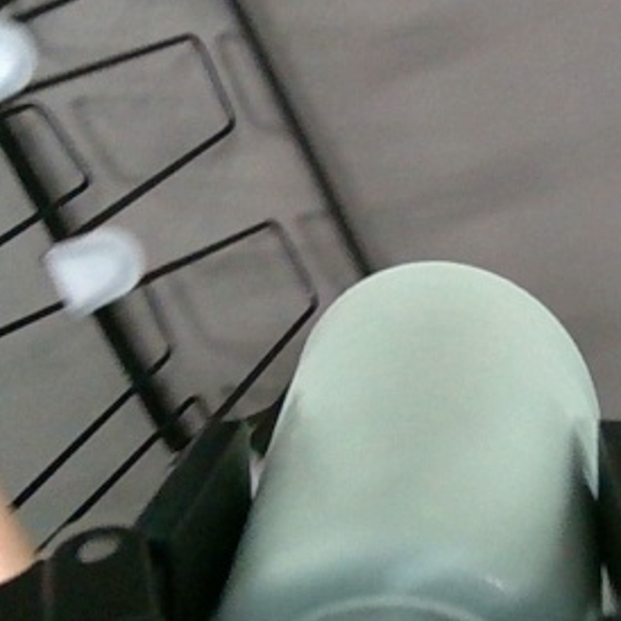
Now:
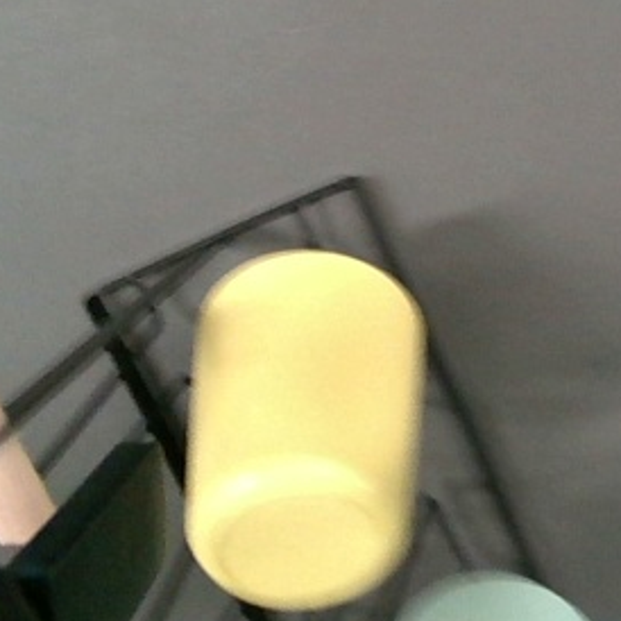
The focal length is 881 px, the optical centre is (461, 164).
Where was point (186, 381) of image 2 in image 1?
[34, 111]
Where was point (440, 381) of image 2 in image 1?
[279, 109]
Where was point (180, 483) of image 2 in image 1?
[38, 219]
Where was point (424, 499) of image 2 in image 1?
[270, 225]
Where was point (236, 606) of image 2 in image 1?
[104, 345]
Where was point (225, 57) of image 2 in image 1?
out of view
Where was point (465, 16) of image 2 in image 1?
out of view
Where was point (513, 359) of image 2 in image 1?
[348, 83]
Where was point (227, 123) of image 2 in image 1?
out of view
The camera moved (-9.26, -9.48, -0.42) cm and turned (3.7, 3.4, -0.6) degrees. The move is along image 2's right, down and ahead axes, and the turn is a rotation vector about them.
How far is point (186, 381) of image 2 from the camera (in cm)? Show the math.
Match in image 1: (34, 111)
Lens distortion: small
Corrected for the turn = (34, 111) rotated by (-3.7, -3.4, 0.6) degrees = (-31, 162)
Parallax in y = 162 - 381 = -219 px
Pixels from centre = 162 - 164 = -2 px
Depth = (focal length * move down - pixels from centre * move ahead) / parallax = (881 * (-9.48) - (-2) * (-0.42)) / (-219) = (-8351.88 - 0.84) / (-219) = -8352.72 / (-219) = 38.1 cm
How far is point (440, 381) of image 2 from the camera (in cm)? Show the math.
Match in image 1: (279, 109)
Lens distortion: small
Corrected for the turn = (279, 109) rotated by (-3.7, -3.4, 0.6) degrees = (224, 163)
Parallax in y = 163 - 381 = -218 px
Pixels from centre = 163 - 164 = -1 px
Depth = (focal length * move down - pixels from centre * move ahead) / parallax = (881 * (-9.48) - (-1) * (-0.42)) / (-218) = (-8351.88 - 0.42) / (-218) = -8352.3 / (-218) = 38.3 cm
